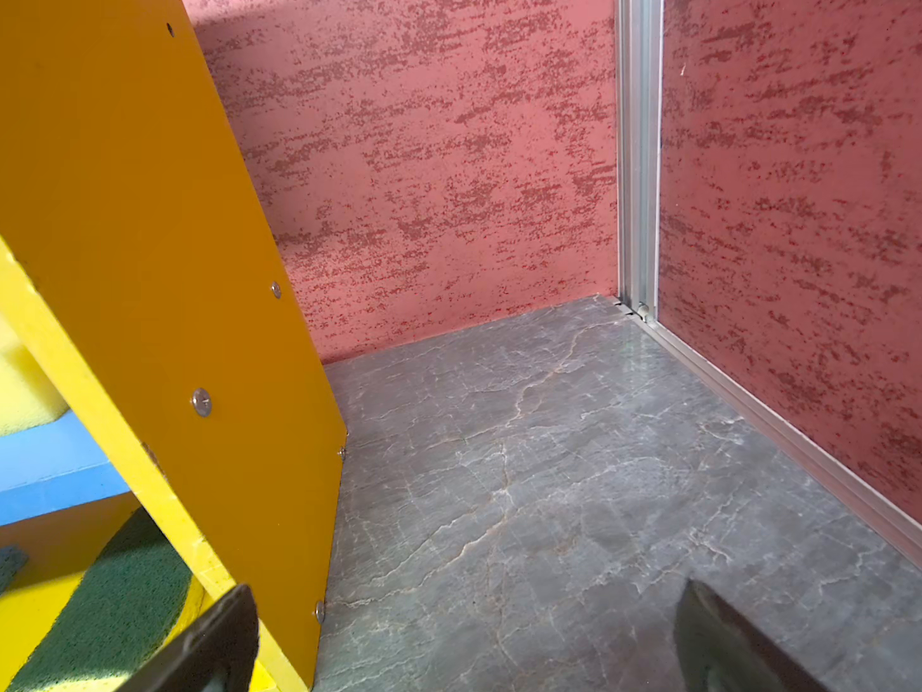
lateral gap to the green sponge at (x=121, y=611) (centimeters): 17.7 to the left
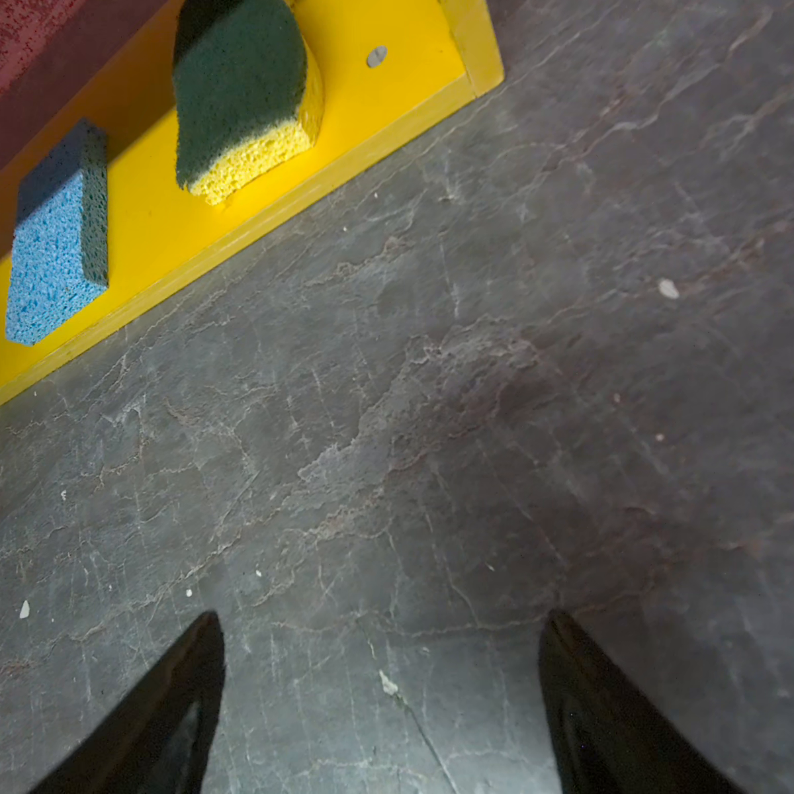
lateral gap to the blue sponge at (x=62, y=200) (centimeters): 19.0 to the left
